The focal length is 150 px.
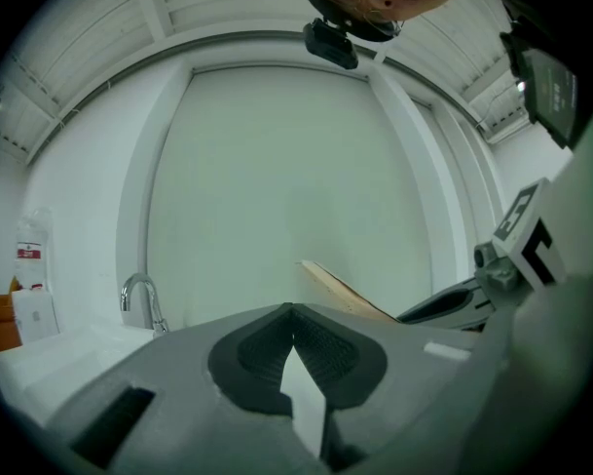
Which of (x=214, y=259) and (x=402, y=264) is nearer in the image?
(x=214, y=259)

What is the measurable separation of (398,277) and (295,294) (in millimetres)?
584

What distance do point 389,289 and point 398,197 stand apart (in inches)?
21.46

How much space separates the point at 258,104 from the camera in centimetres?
70.3

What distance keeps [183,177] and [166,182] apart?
97mm

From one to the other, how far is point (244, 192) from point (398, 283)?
0.924 m

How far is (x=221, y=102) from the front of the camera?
0.663 m

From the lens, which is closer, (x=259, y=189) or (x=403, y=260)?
(x=259, y=189)

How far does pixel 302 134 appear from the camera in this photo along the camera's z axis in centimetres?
71.9

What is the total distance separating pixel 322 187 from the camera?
27.05 inches

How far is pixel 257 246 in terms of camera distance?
59.4 centimetres

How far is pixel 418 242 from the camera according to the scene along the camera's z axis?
2.557ft

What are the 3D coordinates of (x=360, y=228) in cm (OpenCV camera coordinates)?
(31.9, -4.2, 69.6)

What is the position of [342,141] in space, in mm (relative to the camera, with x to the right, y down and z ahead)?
(276, -568, 762)

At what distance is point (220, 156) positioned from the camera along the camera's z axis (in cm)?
61.8

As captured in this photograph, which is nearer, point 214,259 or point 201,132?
point 214,259

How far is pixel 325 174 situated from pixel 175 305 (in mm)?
939

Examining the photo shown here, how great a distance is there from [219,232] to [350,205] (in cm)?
62.2

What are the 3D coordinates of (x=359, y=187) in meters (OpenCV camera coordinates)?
(0.341, -0.265, 0.732)

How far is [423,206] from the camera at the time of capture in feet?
2.731

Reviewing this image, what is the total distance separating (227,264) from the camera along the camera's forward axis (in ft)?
1.842
